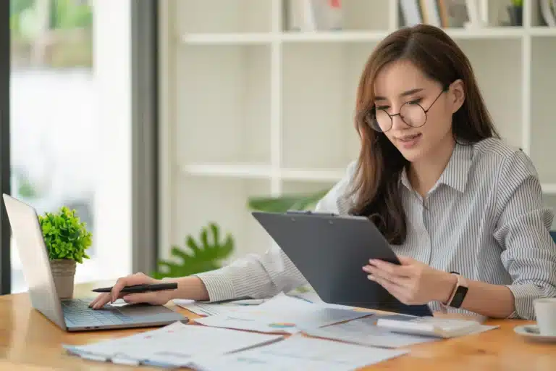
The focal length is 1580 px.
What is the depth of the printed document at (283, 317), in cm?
267.0
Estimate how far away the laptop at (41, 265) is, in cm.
268.4
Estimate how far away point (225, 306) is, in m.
2.81
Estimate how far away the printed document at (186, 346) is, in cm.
245.9
